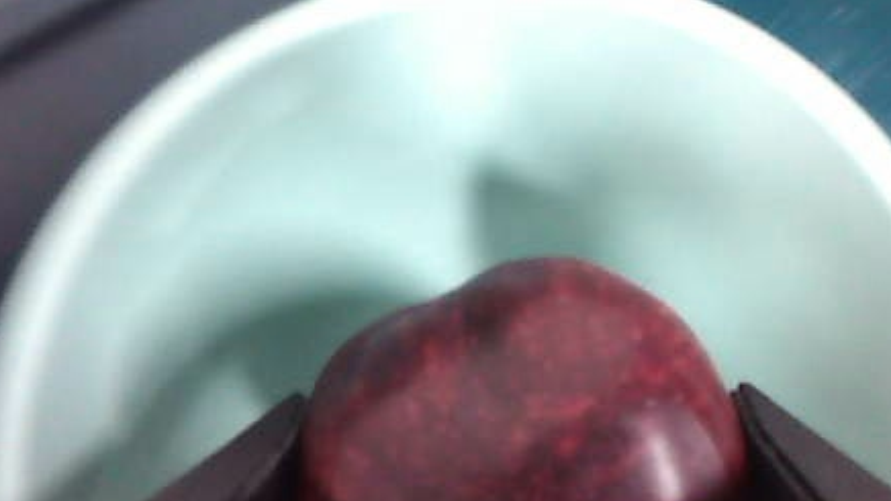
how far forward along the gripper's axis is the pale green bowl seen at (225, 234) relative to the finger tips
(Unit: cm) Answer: About 2.2 cm along the axis.
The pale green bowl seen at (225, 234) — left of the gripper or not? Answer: Yes
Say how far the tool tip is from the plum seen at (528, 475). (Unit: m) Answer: roughly 0.029 m
